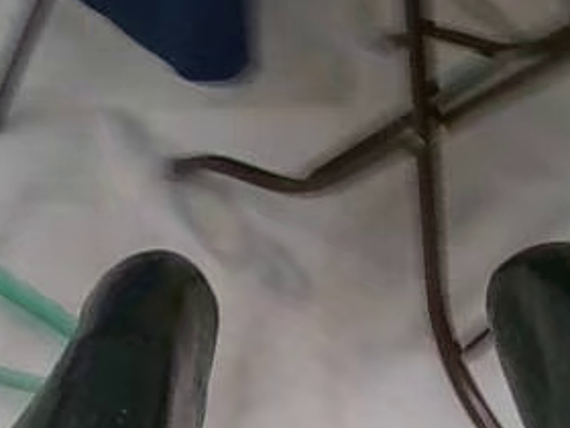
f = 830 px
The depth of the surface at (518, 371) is 9.9 centimeters.
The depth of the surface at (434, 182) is 70.1 centimeters.
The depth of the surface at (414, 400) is 90.9 centimeters.
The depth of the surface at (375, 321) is 97.2 centimeters.
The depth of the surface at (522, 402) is 9.8 centimeters.
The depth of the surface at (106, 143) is 112.4 centimeters.
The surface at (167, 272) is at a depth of 9.6 centimeters.
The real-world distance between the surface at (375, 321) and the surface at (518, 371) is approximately 88.3 centimeters.
